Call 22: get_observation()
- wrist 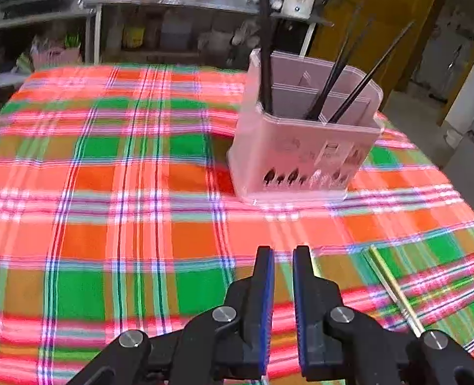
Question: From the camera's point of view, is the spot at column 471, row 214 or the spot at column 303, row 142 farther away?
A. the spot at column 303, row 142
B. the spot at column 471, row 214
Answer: B.

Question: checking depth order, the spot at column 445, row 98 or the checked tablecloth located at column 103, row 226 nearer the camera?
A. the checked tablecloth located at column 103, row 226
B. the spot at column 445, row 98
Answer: A.

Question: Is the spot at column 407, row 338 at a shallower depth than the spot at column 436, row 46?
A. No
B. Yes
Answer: B.

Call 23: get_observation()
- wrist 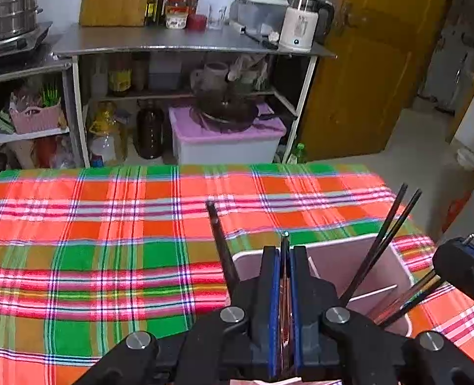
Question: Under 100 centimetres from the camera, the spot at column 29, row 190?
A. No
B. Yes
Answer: B.

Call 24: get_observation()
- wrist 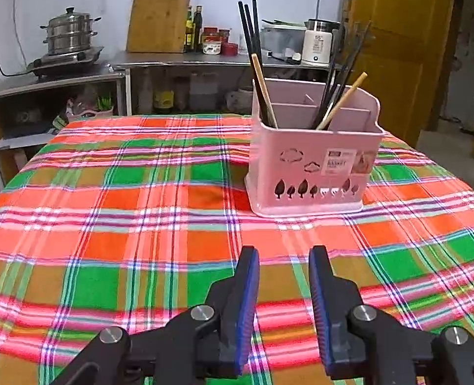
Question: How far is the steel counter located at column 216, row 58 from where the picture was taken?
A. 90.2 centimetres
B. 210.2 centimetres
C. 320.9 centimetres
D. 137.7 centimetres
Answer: D.

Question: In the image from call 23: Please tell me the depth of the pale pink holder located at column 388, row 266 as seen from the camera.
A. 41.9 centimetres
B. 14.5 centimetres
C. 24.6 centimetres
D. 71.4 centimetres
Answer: C.

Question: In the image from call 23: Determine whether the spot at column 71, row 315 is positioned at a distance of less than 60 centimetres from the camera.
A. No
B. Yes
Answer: B.

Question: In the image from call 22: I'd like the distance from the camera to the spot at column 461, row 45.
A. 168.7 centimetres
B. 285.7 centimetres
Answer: B.

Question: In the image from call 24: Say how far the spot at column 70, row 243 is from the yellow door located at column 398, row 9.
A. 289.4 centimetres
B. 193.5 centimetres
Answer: B.

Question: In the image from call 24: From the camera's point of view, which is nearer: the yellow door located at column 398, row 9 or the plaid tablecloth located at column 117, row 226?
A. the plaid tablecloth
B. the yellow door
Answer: A.

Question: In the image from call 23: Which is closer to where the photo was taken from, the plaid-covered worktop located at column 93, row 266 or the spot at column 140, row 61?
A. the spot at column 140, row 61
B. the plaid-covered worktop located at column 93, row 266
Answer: B.

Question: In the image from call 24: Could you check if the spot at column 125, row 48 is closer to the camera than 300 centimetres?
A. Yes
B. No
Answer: A.

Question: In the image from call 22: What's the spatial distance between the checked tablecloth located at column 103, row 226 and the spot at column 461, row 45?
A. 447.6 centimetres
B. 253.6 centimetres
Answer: A.

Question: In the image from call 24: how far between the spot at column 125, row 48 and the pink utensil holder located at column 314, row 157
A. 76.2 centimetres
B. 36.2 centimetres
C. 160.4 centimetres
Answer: C.

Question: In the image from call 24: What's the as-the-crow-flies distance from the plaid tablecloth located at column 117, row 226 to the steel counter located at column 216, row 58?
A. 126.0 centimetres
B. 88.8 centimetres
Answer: A.

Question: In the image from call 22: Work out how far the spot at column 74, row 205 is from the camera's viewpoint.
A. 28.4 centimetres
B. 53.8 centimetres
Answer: A.

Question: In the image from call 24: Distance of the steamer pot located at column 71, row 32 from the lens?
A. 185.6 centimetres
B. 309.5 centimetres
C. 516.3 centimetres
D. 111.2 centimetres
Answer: D.

